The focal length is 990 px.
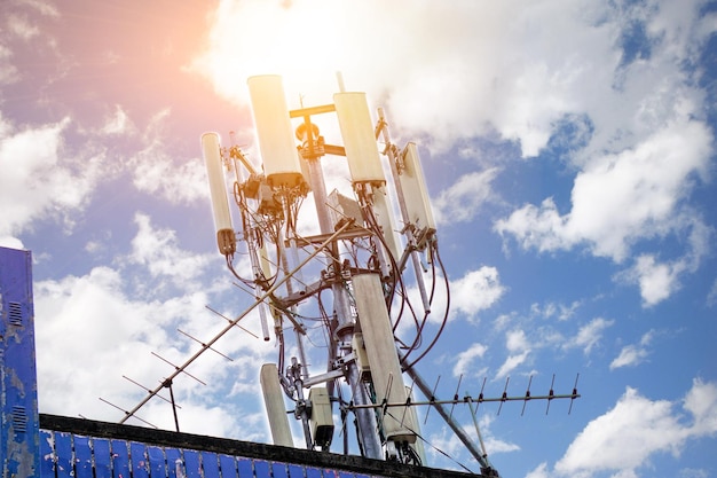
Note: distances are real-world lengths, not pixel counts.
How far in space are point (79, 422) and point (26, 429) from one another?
1.97 metres

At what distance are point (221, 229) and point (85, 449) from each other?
1454cm

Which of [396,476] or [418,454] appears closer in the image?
[396,476]

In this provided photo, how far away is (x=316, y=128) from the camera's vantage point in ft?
96.3

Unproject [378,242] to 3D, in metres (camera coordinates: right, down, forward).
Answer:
(0.54, 0.09, 26.94)

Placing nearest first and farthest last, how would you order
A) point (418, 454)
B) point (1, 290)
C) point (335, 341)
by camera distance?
point (1, 290)
point (418, 454)
point (335, 341)

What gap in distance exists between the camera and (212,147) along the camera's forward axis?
28.2 m

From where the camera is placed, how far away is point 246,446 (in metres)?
14.6

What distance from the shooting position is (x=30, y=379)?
11.6 m

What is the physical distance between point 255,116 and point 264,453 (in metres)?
12.7

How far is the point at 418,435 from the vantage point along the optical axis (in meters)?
20.5

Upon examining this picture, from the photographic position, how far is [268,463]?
1452cm

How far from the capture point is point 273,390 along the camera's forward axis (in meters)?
25.3

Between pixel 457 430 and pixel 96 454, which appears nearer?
pixel 96 454

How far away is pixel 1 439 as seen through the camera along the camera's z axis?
11.1 metres

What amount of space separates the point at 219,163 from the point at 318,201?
299cm

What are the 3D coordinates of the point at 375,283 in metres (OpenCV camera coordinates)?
(0.37, 1.01, 22.31)

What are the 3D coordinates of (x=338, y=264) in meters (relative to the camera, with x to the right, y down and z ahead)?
(-0.54, 0.67, 26.53)

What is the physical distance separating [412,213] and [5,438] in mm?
16755

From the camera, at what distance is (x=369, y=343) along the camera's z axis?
21859 millimetres

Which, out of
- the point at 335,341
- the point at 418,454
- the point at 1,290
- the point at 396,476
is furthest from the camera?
the point at 335,341

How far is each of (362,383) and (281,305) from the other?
351cm

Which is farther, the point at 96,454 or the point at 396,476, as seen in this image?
the point at 396,476
